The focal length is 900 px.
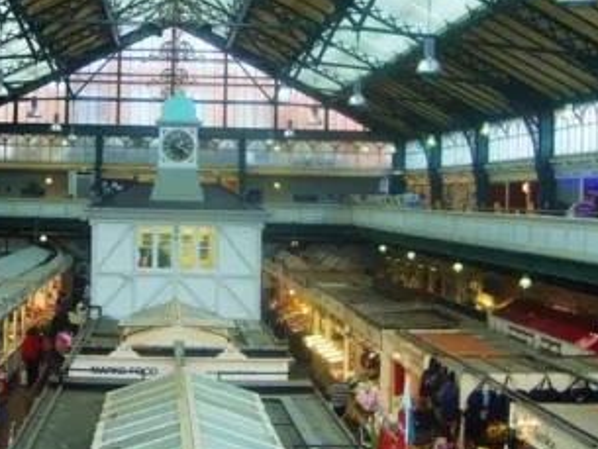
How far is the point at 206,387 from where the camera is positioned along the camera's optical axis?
846 cm

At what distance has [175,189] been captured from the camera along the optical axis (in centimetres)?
2136

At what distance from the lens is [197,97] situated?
48.7m

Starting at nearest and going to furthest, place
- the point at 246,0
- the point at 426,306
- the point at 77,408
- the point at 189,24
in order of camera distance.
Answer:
the point at 77,408 < the point at 426,306 < the point at 246,0 < the point at 189,24

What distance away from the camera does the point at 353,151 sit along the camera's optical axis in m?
52.1

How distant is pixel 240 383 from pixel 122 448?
502 centimetres

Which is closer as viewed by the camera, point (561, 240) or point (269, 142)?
point (561, 240)

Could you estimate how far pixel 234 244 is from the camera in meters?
20.6

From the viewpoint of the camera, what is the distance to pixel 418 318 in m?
21.2

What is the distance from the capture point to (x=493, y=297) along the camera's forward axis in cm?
3175

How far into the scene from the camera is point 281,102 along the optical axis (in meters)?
49.5

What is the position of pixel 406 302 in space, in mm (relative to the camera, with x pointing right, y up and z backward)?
(2784, -2036, -24409)

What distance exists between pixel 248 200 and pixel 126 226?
4.36m

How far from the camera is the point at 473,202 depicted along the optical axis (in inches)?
1664

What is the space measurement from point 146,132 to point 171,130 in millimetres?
26379

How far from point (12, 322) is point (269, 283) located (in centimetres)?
1914

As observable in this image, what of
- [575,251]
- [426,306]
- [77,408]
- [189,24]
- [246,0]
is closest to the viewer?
[77,408]

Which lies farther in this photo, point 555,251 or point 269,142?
point 269,142

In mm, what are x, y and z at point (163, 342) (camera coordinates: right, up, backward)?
(-1982, -1713, -13164)

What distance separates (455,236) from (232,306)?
26.8ft

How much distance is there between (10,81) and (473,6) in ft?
89.6

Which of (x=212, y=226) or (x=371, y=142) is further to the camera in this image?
(x=371, y=142)

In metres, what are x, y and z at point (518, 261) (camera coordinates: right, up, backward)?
(5.04, -0.83, -21.80)
